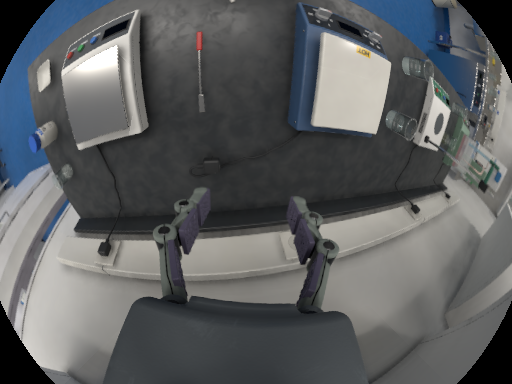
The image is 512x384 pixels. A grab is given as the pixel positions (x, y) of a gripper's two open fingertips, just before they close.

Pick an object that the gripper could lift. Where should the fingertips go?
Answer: [[196, 150], [216, 174]]

